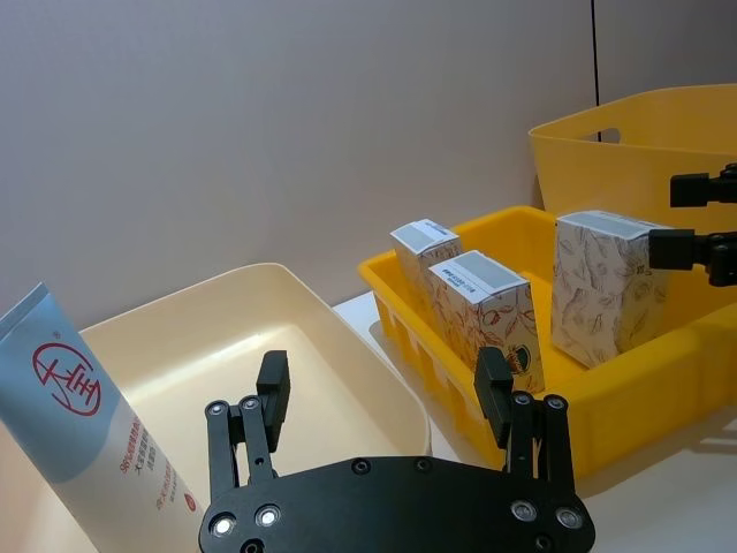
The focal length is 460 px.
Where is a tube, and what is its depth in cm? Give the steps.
Pixel: (69, 404)
Edge pixels: (39, 473), (130, 408)
Apparent size = √((130 − 39)² + (473 − 408)²) = 112 px
Physical size ≈ 5.0 cm
Depth = focal length × physical size ÷ apparent size = 460 × 5.0 ÷ 112 = 20.5 cm
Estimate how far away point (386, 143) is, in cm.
47.8
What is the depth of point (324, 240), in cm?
48.9
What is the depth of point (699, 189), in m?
0.262
